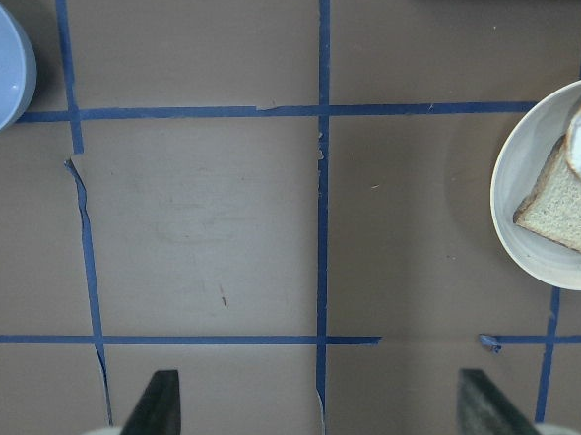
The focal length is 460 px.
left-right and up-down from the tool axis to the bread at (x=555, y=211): 25 centimeters to the right, 3 centimeters up
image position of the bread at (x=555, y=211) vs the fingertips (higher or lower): higher
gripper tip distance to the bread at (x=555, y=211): 37 centimeters
